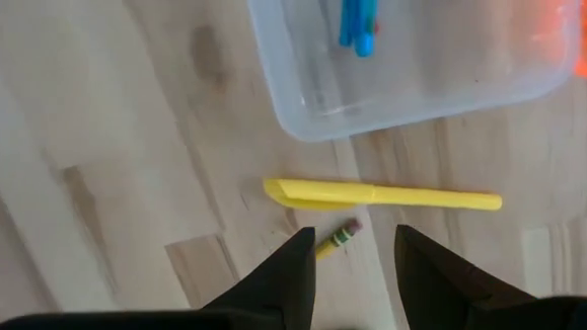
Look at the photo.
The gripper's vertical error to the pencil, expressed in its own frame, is 4.7 cm down.
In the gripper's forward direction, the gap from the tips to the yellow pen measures 7.9 cm.
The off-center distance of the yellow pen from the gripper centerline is 2.4 cm to the right.
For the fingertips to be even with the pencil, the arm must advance 7.9 cm.
